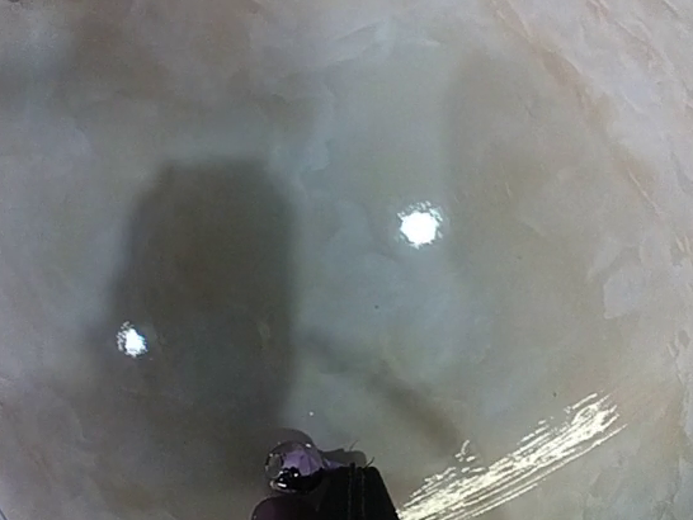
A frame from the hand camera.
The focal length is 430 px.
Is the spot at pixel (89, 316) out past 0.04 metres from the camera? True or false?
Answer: true
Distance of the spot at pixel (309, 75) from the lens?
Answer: 0.094 metres
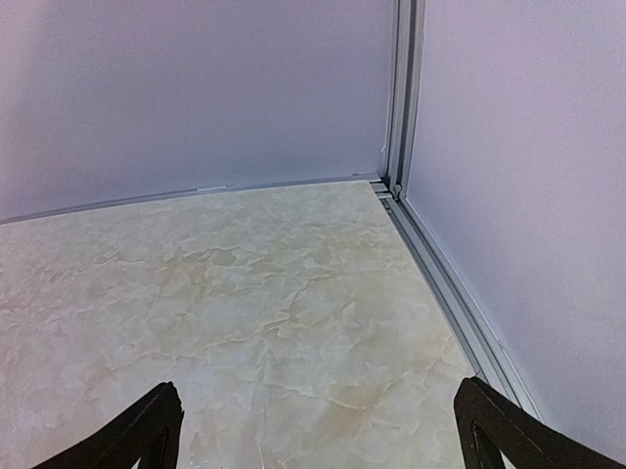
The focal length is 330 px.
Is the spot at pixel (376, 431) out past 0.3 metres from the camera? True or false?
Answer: false
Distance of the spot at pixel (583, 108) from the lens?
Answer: 0.156 metres
